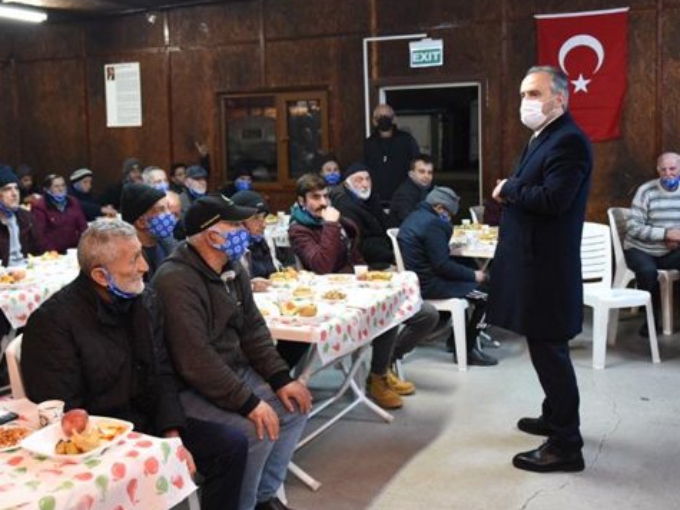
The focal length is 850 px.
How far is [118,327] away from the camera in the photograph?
9.44 feet

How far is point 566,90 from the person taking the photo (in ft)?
13.1

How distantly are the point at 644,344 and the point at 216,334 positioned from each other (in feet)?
14.3

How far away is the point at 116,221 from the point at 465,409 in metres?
2.81

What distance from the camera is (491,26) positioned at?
869 centimetres

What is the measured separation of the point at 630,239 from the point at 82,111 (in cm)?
712

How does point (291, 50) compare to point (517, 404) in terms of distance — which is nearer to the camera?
point (517, 404)

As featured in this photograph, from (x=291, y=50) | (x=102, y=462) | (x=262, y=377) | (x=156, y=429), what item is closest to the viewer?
(x=102, y=462)

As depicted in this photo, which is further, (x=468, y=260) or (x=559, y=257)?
(x=468, y=260)

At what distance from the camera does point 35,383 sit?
8.80ft

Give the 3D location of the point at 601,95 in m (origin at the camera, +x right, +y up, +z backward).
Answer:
(2.48, 1.52, -8.33)

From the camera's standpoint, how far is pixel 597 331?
6.01 m

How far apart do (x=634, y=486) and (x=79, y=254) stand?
8.88ft

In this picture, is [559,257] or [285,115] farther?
[285,115]

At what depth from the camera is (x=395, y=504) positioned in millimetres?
3779

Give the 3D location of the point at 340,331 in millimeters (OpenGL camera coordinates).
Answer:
(-2, -344, -3830)

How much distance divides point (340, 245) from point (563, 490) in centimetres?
224

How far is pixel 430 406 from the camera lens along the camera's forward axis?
16.9ft

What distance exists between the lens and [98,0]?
9391mm

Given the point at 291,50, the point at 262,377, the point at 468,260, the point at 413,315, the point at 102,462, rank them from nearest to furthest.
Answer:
the point at 102,462, the point at 262,377, the point at 413,315, the point at 468,260, the point at 291,50

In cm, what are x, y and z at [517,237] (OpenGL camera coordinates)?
(82, 8, -402)

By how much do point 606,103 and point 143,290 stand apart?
21.0 feet

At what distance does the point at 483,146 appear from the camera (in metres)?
8.89
